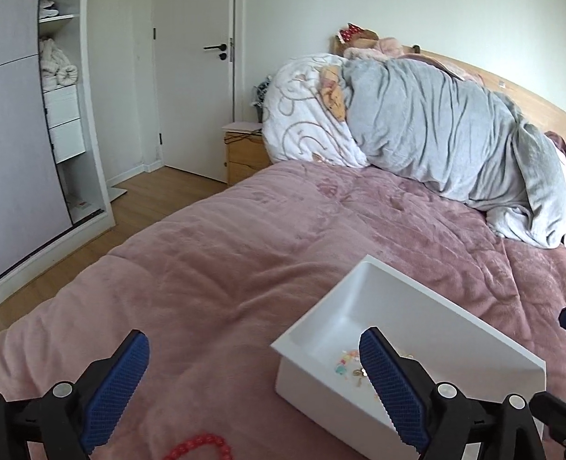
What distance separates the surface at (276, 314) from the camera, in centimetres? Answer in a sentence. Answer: The range from the camera to the surface at (276, 314) is 35.2 centimetres.
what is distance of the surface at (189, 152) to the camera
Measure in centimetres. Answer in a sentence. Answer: In camera coordinates, the surface at (189, 152) has a depth of 213.6 centimetres.
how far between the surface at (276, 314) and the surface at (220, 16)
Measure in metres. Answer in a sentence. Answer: In the real scene, the surface at (276, 314) and the surface at (220, 16) are separated by 1.876 metres, point to point.
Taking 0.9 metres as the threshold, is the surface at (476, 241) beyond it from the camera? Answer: no
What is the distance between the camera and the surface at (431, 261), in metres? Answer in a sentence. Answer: The surface at (431, 261) lies at roughly 0.519 metres from the camera.
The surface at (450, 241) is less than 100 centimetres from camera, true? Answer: yes
